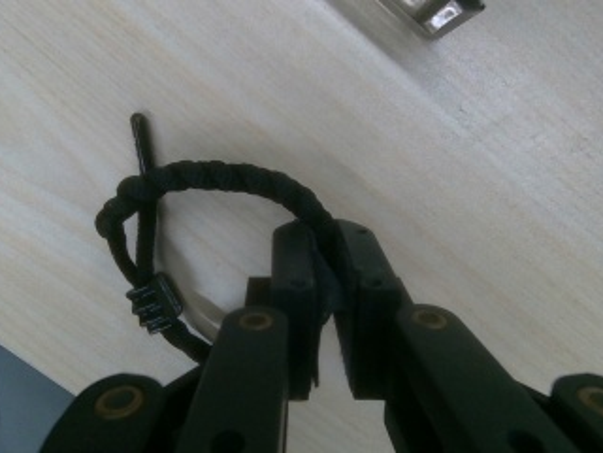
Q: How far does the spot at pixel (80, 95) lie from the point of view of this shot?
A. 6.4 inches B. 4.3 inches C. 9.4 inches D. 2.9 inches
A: B.
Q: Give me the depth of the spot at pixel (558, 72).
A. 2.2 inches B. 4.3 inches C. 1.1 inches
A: B.
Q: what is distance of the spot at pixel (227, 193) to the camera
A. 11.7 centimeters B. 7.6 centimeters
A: A.
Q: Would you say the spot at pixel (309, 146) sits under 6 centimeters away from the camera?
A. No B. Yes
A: A.
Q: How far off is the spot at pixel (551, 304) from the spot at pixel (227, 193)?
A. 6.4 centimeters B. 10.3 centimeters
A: B.
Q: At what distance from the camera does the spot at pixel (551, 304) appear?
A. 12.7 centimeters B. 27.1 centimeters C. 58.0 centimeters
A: A.
